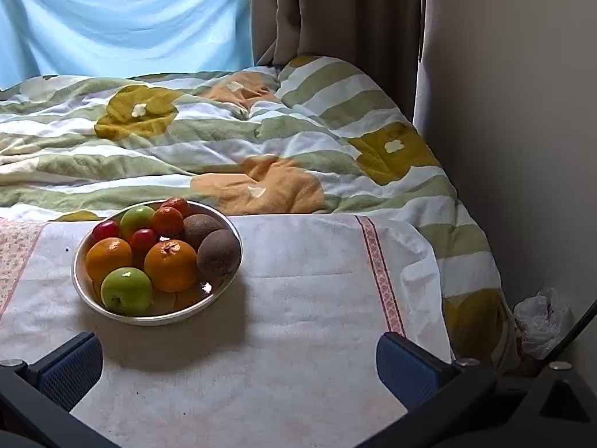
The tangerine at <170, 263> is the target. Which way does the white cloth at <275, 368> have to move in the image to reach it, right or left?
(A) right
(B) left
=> B
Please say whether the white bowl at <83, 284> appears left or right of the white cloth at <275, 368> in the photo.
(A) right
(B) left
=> B
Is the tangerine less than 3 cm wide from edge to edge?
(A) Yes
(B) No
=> B
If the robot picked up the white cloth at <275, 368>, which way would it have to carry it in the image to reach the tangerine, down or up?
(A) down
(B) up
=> B
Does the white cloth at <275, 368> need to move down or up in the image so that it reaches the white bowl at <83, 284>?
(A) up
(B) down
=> A
